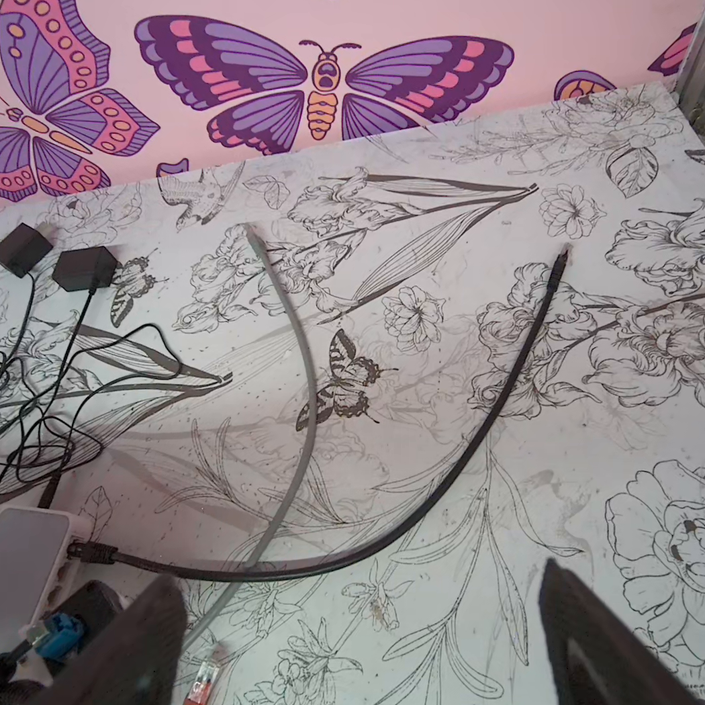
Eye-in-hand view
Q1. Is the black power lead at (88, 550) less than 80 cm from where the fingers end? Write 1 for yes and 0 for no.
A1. 1

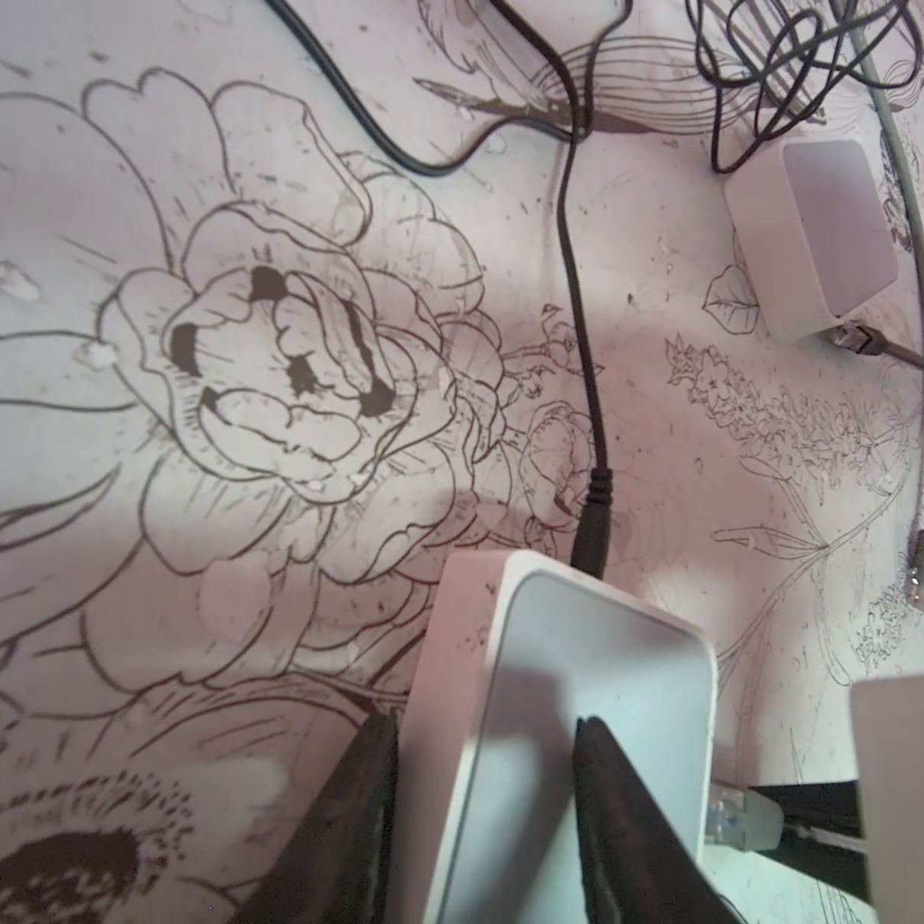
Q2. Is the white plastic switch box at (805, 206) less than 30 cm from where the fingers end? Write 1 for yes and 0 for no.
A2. 1

